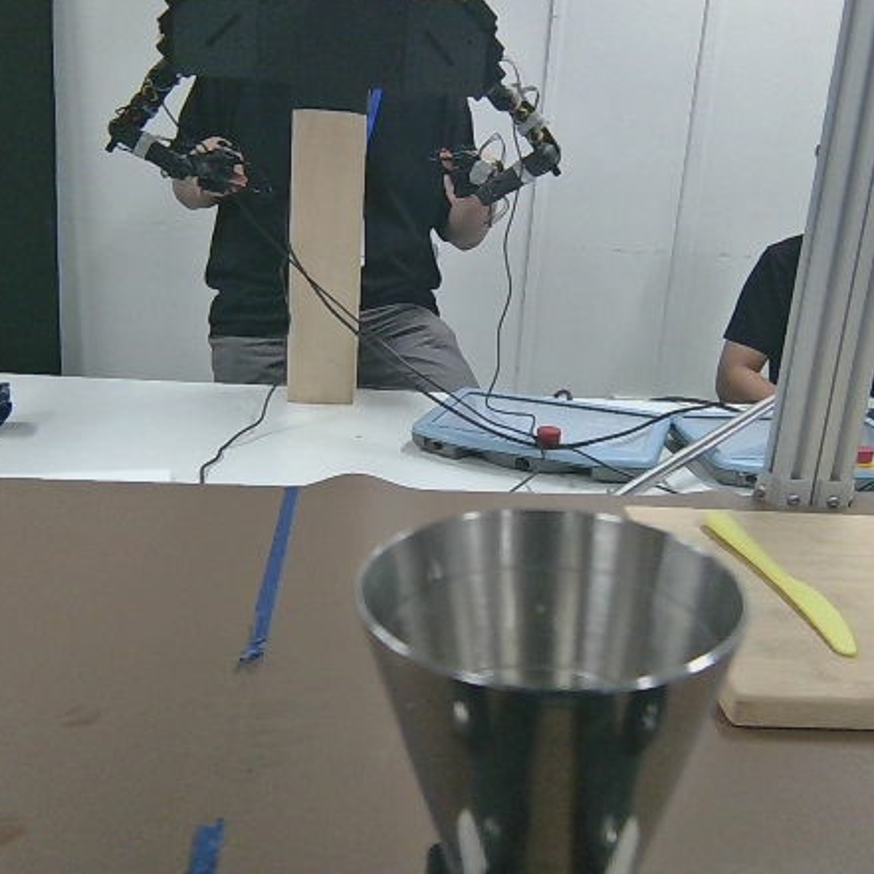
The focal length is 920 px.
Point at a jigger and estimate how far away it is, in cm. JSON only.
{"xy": [551, 645], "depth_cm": 14.0}
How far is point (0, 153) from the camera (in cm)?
221.4
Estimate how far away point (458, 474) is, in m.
1.051
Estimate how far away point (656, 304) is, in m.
2.672
